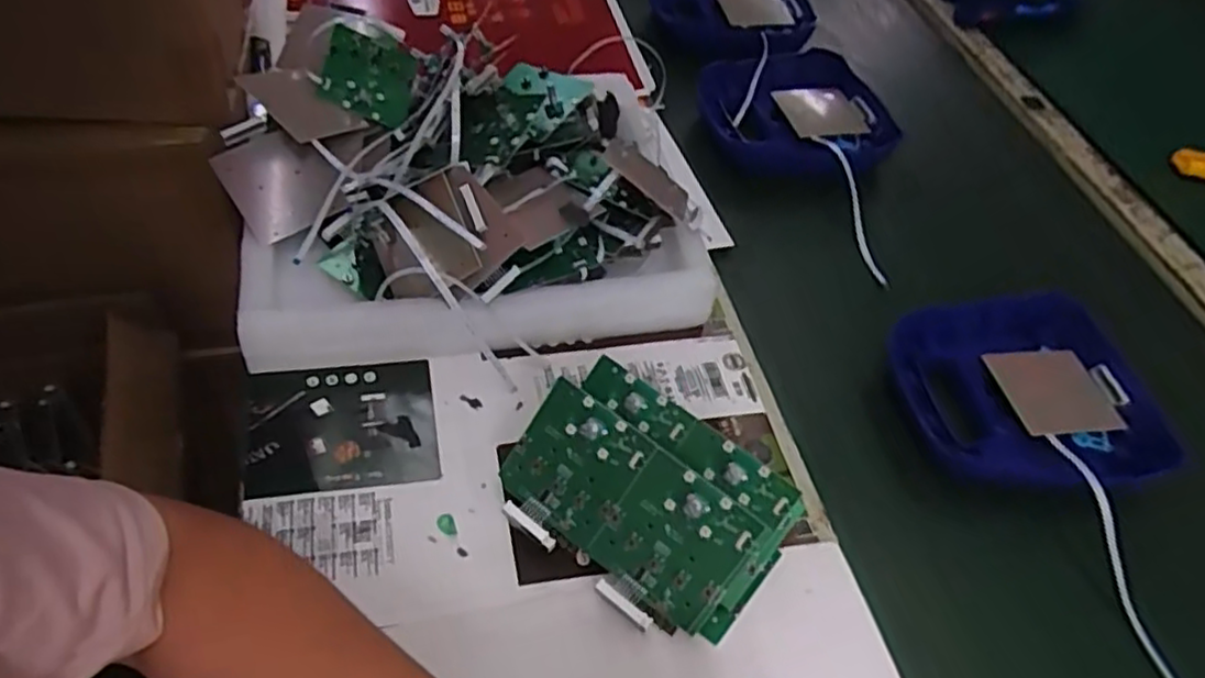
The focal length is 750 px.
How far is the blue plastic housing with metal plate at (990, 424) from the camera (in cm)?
55.9
